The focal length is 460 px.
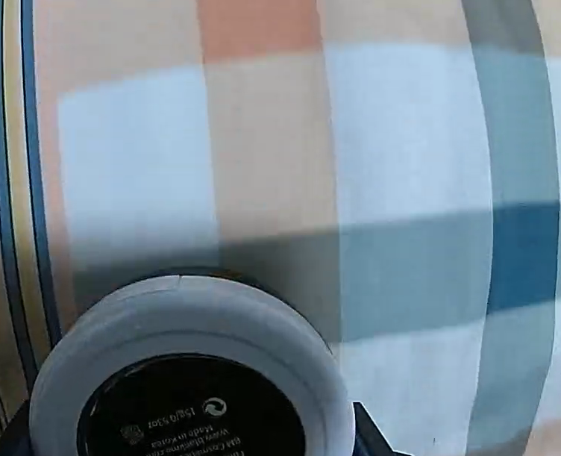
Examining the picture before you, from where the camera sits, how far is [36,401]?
0.249ft

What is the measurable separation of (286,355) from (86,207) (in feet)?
0.179

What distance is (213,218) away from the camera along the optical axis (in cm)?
10.1

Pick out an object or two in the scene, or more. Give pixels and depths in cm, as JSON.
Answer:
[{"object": "plaid cloth", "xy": [419, 117], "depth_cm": 10.7}, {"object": "round white compact", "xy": [192, 423], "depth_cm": 8.0}]

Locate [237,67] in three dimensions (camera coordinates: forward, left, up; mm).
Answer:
(100, 8, 36)

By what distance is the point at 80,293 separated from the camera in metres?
0.097

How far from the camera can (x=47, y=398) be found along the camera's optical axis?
0.248 ft

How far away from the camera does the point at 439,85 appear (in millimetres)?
107

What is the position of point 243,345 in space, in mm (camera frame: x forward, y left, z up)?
(80, 6, -21)

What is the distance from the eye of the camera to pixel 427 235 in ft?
0.357

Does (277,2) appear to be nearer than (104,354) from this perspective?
No

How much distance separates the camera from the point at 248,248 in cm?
10.3

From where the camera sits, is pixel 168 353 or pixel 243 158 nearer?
pixel 168 353

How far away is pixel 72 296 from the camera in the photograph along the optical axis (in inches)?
3.82

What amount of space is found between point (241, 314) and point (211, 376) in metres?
0.013

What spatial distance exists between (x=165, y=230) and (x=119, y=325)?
0.092 feet

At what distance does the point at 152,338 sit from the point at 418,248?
66mm

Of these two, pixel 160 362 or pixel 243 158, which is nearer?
pixel 160 362
